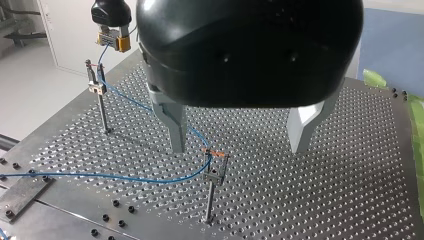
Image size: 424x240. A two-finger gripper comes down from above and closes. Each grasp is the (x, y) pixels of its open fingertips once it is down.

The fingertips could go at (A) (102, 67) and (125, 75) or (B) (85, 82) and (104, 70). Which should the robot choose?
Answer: B

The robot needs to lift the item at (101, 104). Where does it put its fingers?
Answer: [[84, 72], [108, 80]]

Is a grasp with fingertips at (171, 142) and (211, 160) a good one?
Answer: No

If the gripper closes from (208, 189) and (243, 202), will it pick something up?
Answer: No

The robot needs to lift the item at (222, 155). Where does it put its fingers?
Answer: [[197, 168], [231, 166]]

